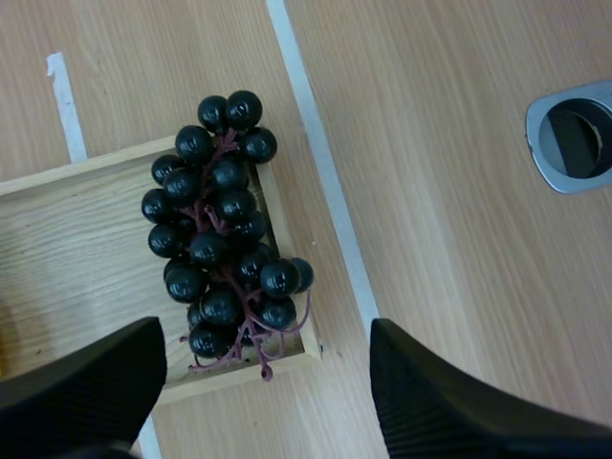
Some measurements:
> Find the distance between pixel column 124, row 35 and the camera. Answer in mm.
263 mm
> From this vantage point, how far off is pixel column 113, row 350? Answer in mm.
89 mm
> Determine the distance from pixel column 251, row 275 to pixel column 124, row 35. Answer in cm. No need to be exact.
20 cm
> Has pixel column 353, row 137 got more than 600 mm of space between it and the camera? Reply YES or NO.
NO
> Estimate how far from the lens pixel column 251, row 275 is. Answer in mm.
203 mm
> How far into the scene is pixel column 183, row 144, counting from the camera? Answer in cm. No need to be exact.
20 cm
